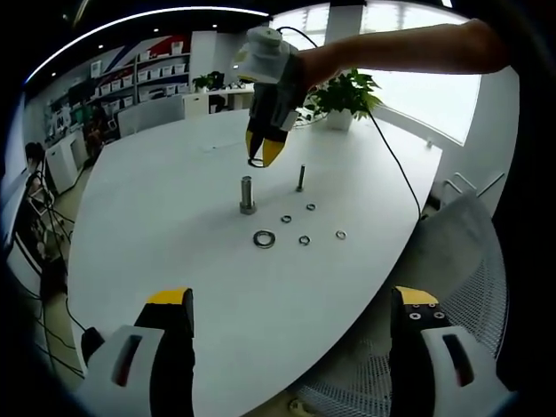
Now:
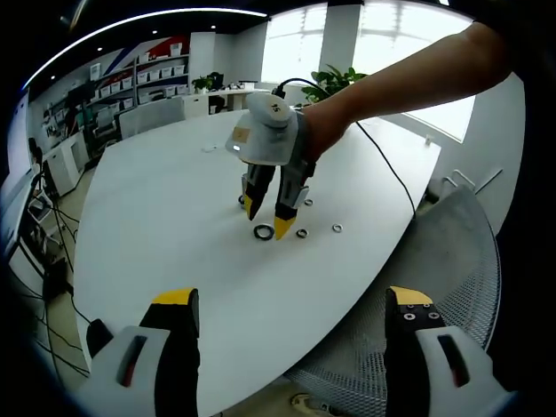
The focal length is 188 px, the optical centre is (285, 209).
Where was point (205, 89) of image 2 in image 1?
[206, 88]
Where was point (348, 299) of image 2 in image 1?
[354, 309]
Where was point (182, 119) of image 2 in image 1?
[182, 118]
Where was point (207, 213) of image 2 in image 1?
[205, 216]
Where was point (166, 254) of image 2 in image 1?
[162, 260]
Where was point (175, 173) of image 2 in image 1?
[173, 173]
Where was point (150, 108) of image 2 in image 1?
[150, 107]
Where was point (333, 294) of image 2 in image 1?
[338, 304]
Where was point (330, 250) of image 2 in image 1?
[335, 257]
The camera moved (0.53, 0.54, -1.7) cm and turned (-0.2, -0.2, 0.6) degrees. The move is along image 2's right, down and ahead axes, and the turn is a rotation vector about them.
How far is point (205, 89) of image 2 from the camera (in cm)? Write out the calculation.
Match in image 1: (206, 88)
Lens distortion: too large to triangulate
Depth ≈ 235.8 cm
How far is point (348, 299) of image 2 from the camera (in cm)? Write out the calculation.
Match in image 1: (354, 309)
Lens distortion: too large to triangulate
Depth ≈ 22.4 cm
